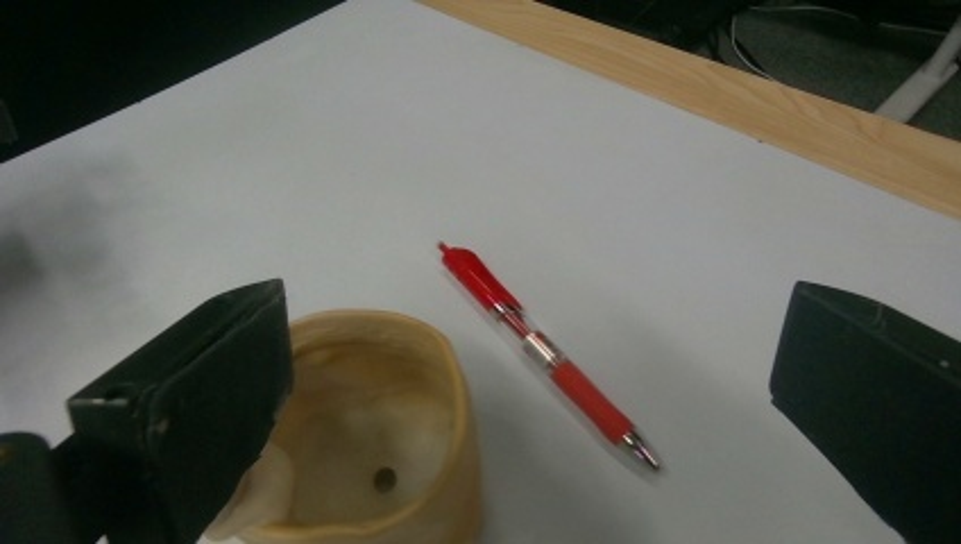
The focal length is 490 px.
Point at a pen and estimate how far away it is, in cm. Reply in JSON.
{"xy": [465, 266], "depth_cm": 25.5}
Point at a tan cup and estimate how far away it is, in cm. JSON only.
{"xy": [375, 436], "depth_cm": 20.0}
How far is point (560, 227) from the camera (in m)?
0.275
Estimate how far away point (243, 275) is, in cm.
27.9
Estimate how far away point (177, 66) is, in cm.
47.8
